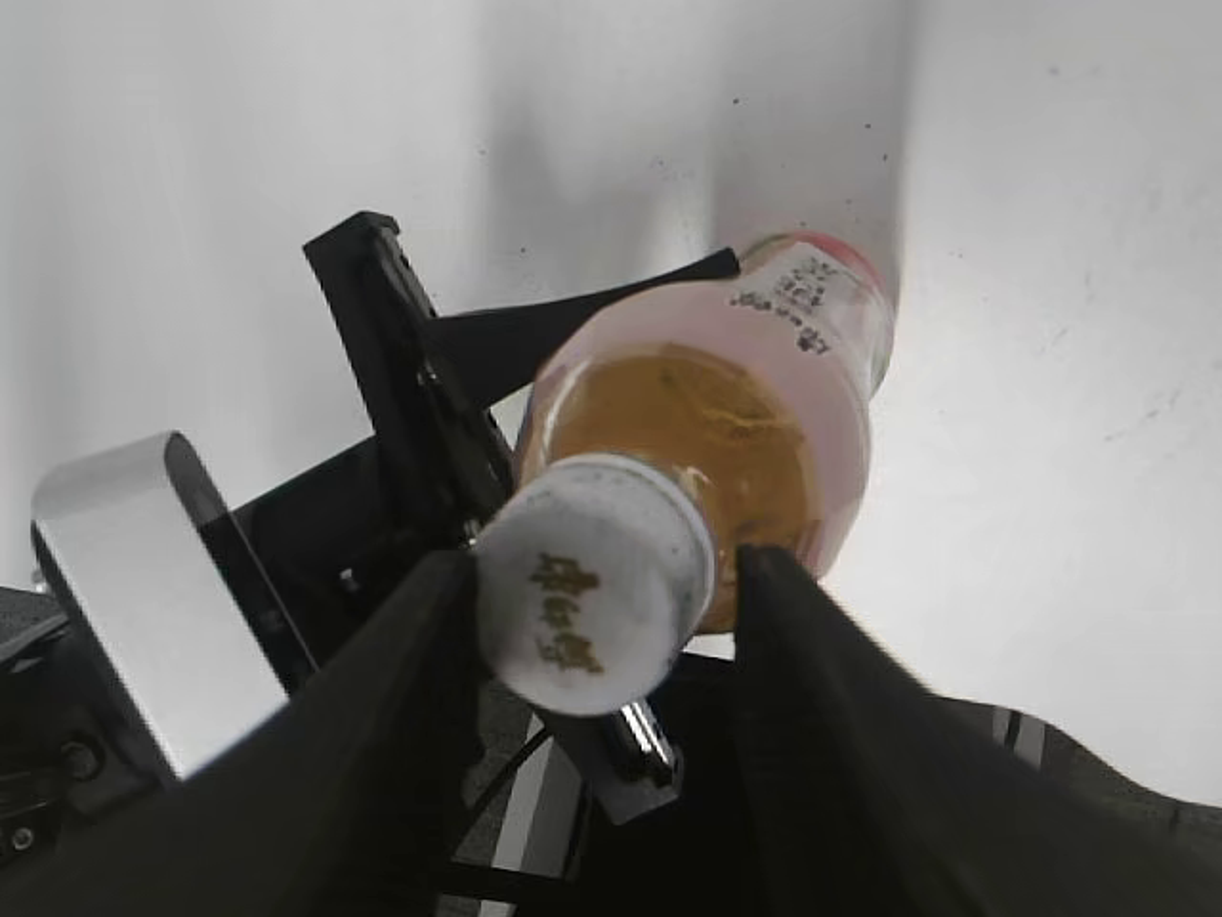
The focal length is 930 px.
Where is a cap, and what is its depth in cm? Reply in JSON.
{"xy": [594, 608], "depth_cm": 10.5}
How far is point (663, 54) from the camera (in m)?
0.299
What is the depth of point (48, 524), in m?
0.144
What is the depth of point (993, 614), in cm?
31.6
